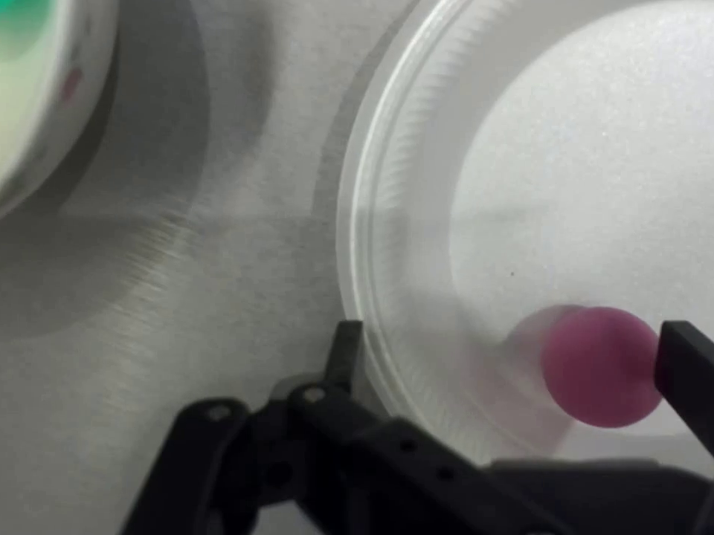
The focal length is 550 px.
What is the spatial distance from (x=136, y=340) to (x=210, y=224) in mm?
56

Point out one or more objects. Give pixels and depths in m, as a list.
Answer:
- white plate (669, 186): 0.186 m
- pink ball (600, 368): 0.175 m

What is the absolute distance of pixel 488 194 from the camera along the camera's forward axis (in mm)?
191

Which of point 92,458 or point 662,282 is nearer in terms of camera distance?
point 662,282

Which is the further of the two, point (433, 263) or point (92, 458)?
point (92, 458)

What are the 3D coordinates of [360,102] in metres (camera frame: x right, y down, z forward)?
(0.001, -0.057, 0.190)

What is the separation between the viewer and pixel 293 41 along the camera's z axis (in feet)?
0.617

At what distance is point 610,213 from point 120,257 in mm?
181

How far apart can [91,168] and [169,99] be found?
3.9cm

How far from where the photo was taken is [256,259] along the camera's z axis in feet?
0.679

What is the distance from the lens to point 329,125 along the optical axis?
0.193 m

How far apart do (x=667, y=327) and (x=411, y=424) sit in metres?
0.092

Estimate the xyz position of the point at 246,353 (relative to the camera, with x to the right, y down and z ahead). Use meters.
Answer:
(-0.043, 0.033, 0.216)

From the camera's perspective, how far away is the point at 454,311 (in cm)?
20.0

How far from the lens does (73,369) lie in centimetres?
22.4

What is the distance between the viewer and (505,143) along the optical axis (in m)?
0.186

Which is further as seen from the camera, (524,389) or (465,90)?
(524,389)

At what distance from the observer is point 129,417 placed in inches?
8.92
